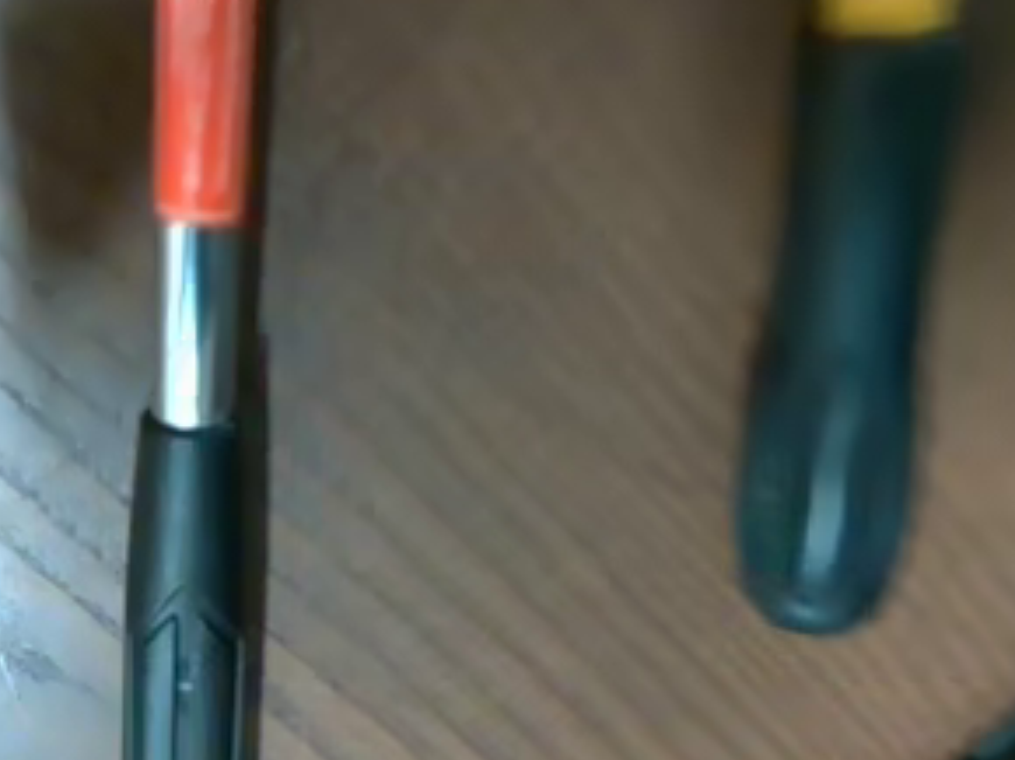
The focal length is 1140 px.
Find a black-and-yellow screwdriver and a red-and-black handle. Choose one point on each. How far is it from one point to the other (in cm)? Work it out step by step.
Black-and-yellow screwdriver: at (855, 236), depth ≈ 12.9 cm
Red-and-black handle: at (190, 537), depth ≈ 13.5 cm
Difference across the image ≈ 8.4 cm
Depth difference = 13.5 - 12.9 = 0.6 cm
Distance = sqrt(difference across the image^2 + depth difference^2) = sqrt(8.4^2 + 0.6^2) = 8.4 cm
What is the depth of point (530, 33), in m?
0.128
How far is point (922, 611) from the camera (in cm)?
17.2
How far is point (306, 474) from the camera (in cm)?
14.8
